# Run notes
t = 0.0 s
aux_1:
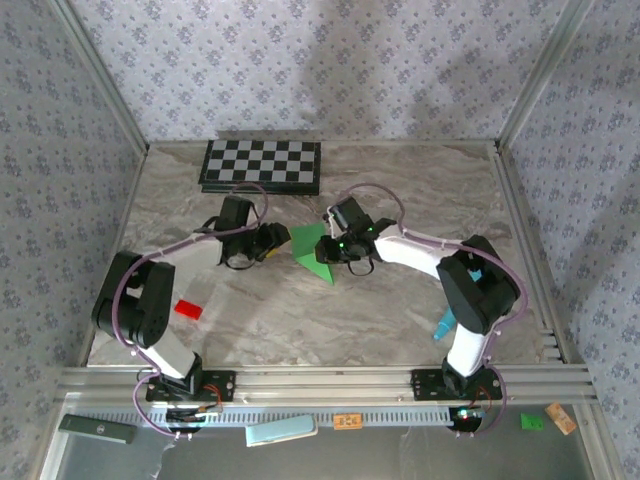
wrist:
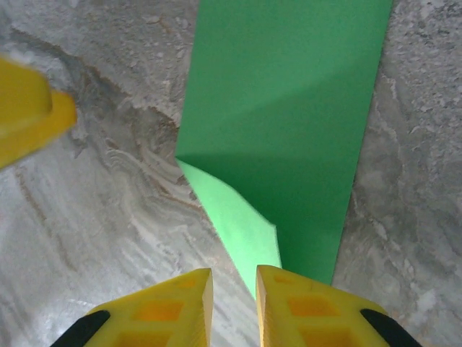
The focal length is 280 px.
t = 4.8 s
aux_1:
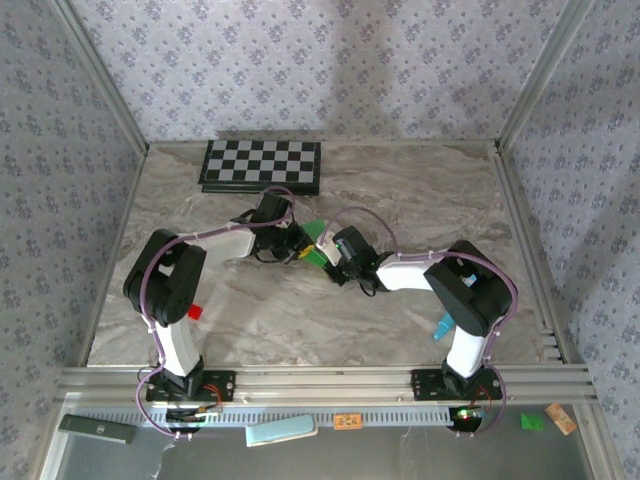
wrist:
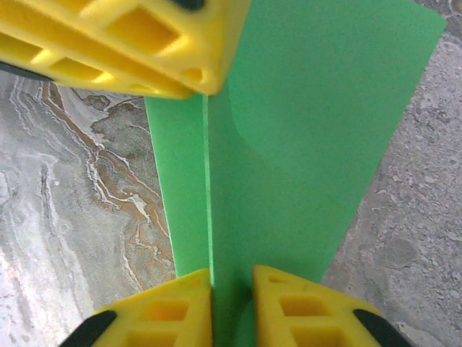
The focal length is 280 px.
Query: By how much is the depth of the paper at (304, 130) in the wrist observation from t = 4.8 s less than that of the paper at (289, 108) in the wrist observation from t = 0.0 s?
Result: 0.028m.
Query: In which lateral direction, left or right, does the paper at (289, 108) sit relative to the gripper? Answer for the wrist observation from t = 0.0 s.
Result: Right.
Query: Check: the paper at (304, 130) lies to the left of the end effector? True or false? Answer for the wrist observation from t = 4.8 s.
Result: False.
